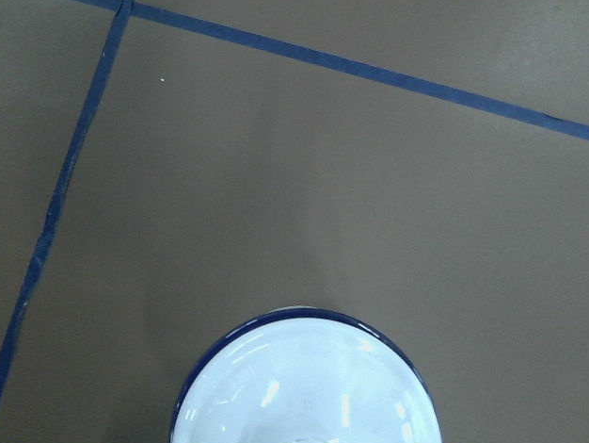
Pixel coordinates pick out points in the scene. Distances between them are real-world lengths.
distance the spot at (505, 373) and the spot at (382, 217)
~126 millimetres
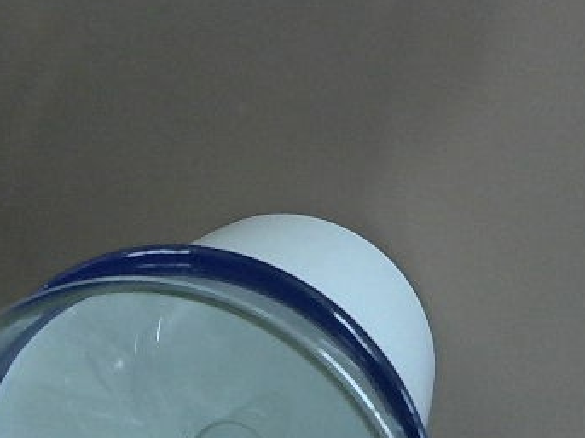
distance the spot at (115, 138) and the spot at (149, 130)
~13 millimetres
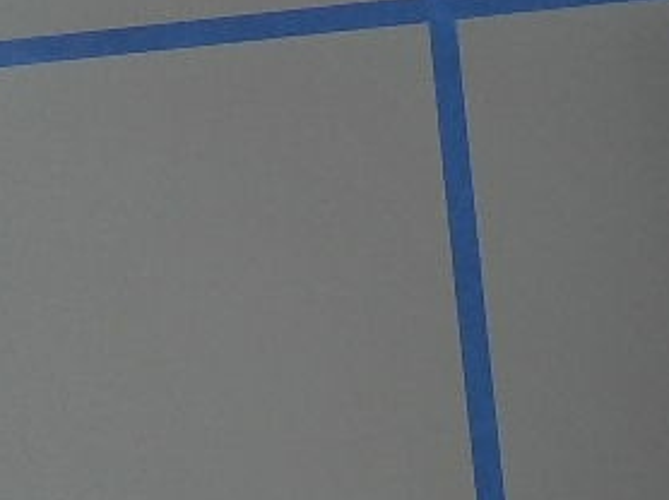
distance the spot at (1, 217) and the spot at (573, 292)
~209 millimetres
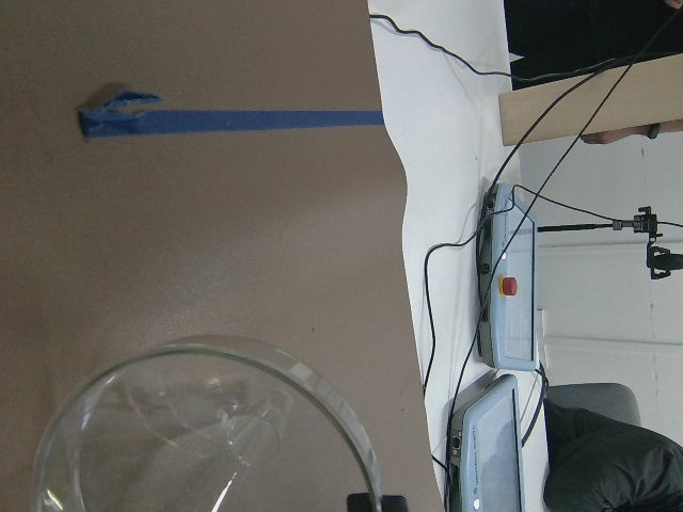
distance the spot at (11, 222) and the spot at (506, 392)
~748 millimetres
